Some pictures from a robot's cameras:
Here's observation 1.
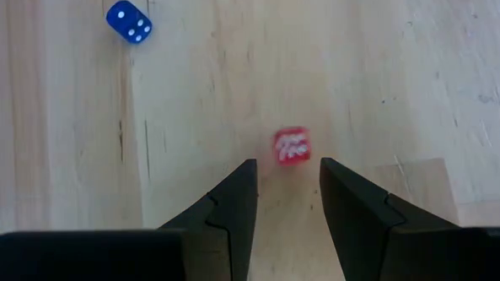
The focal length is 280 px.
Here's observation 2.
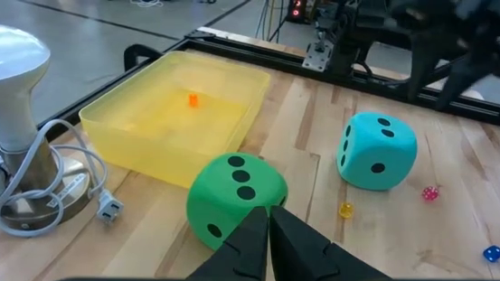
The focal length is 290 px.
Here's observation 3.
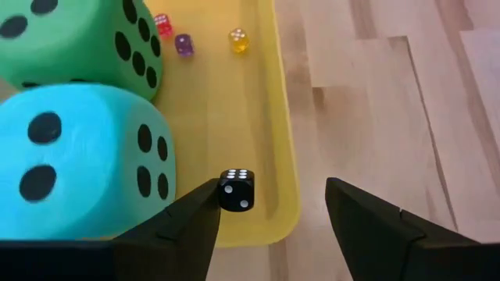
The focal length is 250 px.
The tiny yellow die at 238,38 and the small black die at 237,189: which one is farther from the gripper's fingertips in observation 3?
the tiny yellow die
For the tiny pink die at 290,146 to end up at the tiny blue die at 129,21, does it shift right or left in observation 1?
left
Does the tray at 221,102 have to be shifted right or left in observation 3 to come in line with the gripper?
right
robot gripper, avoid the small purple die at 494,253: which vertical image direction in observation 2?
up
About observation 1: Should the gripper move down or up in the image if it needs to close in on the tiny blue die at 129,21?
up
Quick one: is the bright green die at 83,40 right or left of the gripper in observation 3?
left
